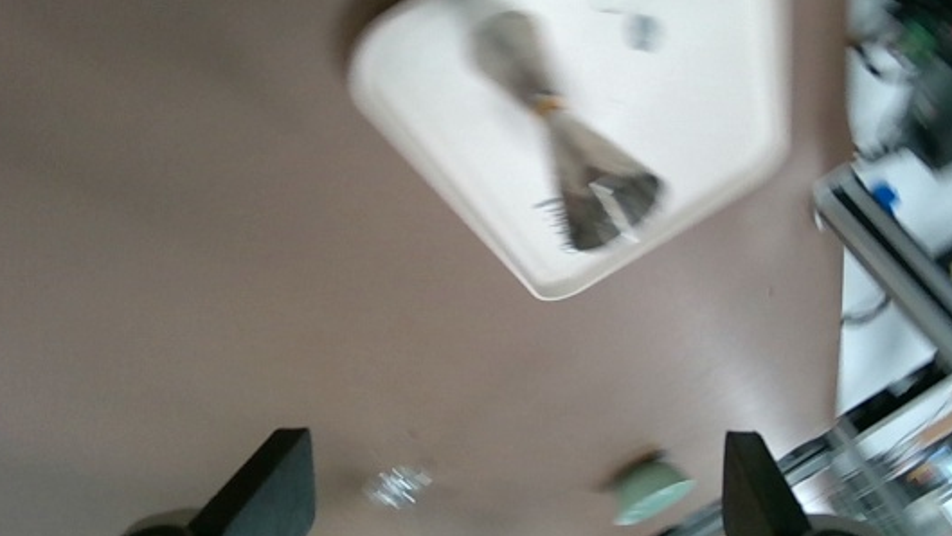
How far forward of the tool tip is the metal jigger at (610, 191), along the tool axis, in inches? 4.6 inches.
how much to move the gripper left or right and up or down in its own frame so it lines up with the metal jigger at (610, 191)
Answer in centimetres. Shift 2.9 centimetres to the right and 5.9 centimetres up.
